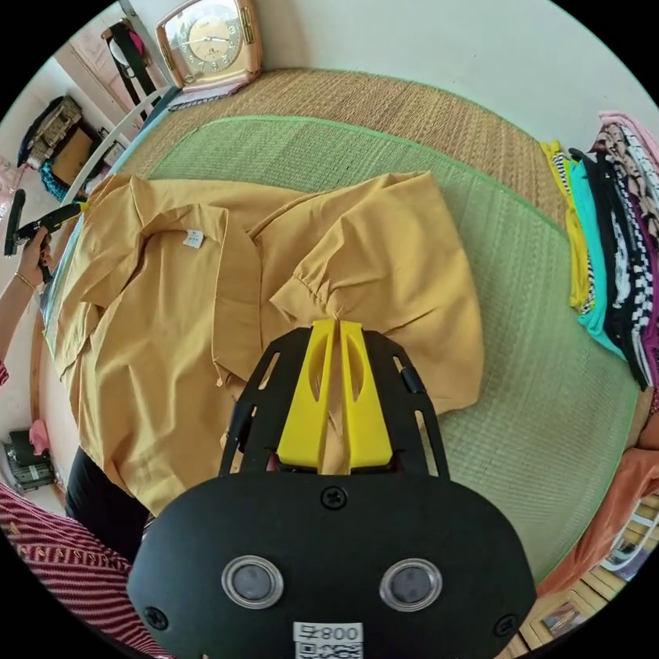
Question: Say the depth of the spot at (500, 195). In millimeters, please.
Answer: 251 mm

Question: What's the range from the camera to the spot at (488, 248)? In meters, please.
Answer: 0.246 m

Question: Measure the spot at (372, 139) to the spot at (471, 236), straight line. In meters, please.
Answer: 0.237 m

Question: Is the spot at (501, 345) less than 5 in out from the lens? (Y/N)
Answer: N

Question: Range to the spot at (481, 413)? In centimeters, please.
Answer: 22.6 cm

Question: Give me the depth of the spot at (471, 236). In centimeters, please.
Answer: 25.0 cm

